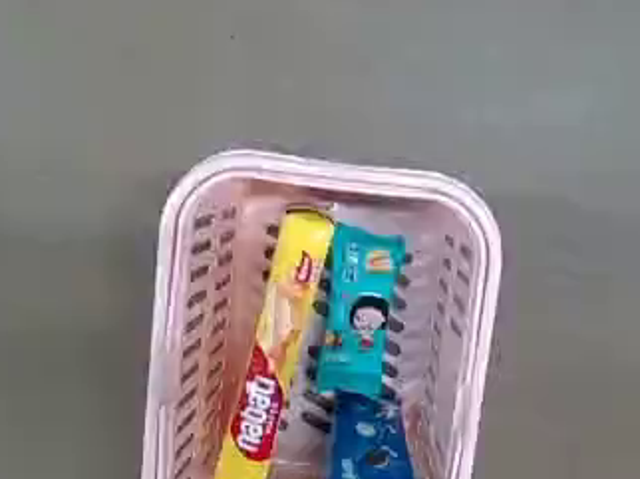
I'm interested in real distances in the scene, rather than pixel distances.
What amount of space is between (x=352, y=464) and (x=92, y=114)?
1.073 feet

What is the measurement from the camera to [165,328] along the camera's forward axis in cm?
46.2

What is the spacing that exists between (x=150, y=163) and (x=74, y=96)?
0.075m

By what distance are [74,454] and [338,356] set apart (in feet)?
0.775

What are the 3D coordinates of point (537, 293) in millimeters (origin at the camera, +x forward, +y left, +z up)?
(596, -173, -43)

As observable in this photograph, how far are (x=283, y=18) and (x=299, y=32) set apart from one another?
0.015 metres

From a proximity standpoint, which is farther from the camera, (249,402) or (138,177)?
(138,177)

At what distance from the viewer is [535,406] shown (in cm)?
60.7

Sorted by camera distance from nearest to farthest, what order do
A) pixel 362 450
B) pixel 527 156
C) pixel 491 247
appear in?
pixel 491 247
pixel 362 450
pixel 527 156

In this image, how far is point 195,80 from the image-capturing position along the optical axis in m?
0.596

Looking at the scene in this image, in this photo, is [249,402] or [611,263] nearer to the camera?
[249,402]

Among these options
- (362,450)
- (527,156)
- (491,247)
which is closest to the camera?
(491,247)

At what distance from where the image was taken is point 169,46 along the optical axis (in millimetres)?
594

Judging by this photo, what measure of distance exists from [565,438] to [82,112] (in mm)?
458

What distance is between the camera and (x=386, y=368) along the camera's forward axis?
2.002 feet

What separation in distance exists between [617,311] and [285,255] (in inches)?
10.86

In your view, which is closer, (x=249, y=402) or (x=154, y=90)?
(x=249, y=402)

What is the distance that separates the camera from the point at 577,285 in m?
0.593

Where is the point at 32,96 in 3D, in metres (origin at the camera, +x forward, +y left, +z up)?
(0.605, 0.214, 0.107)

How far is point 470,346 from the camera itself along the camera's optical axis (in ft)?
1.490

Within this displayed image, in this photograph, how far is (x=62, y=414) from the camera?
24.89 inches

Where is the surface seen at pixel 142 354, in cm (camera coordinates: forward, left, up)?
(62.3, 14.0, -9.2)

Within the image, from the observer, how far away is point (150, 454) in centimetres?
47.3
